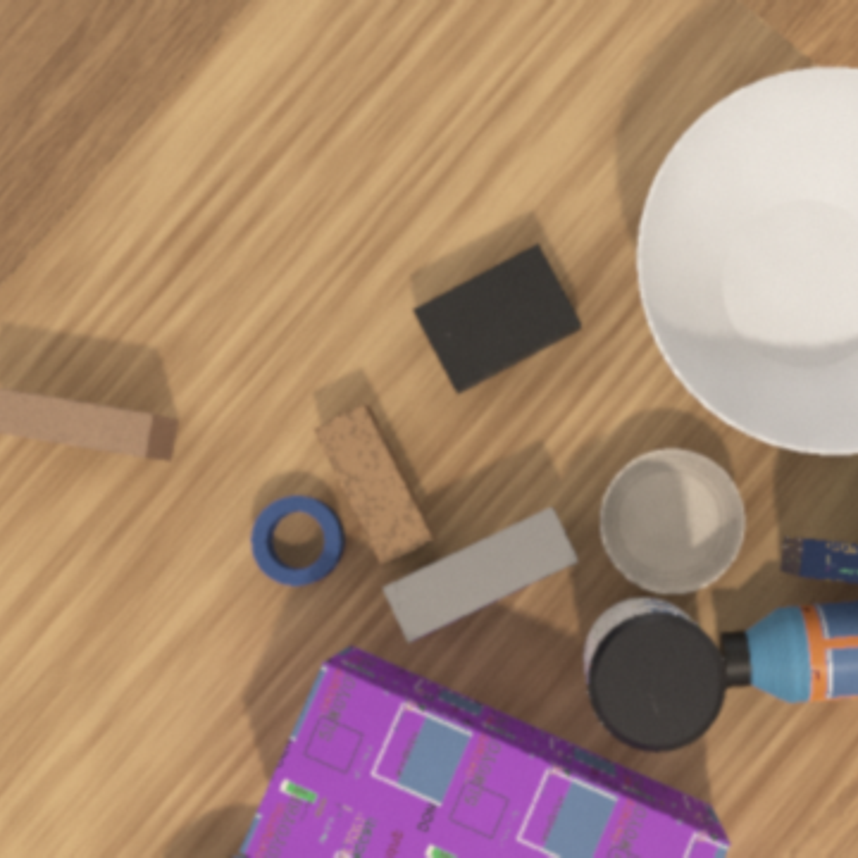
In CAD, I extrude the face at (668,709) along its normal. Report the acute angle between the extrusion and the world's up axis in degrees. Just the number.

0

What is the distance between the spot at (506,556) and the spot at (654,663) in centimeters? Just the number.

11.3

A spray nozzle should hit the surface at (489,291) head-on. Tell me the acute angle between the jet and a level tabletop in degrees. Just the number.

90

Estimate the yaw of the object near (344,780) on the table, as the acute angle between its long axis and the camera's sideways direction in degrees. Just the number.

24

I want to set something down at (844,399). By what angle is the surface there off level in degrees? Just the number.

46

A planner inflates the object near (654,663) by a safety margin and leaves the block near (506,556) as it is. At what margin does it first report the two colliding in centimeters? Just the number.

3.3

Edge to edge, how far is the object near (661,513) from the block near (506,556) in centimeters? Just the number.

1.6

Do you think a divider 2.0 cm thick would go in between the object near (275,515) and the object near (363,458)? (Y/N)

N.

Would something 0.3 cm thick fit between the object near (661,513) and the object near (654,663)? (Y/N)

Y.

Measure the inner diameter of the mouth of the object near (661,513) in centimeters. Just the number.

7.5

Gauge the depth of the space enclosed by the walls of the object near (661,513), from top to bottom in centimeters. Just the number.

2.7

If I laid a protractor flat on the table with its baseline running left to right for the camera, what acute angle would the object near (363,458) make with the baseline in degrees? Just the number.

63

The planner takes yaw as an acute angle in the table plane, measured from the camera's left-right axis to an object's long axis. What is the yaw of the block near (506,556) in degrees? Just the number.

25

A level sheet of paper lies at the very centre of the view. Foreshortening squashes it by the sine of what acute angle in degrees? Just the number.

84

